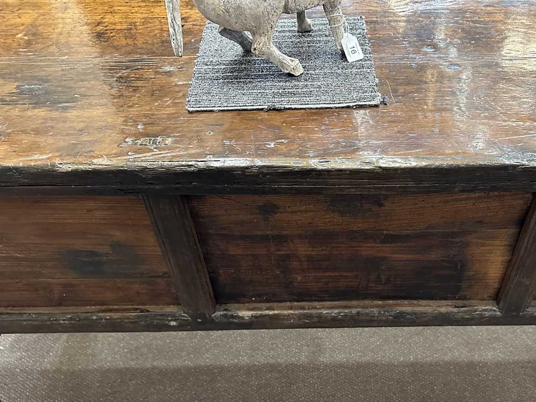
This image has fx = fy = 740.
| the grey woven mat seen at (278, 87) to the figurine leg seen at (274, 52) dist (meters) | 0.07 |
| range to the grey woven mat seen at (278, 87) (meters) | 1.49 |
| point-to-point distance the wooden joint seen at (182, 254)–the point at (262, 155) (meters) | 0.27 |
